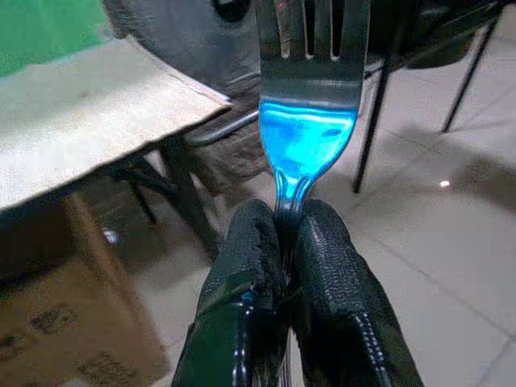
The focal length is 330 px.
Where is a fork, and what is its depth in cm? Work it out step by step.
Pixel: (312, 89)
Edges: (260, 133), (351, 133)
Size in pixels = 351 - 260 = 91 px
Physical size ~ 3.1 cm
Depth = focal length * physical size / size in pixels = 330 * 3.1 / 91 = 11.2 cm
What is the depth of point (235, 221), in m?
0.082
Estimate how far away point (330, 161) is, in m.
0.103
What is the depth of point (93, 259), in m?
0.516
